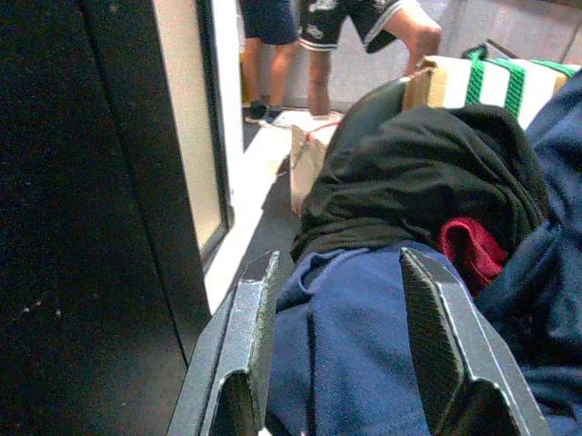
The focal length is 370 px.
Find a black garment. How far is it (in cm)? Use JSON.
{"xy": [437, 165], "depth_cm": 25.6}
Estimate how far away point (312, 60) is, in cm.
127.7
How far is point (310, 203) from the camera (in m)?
0.30
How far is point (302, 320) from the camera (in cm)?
20.1
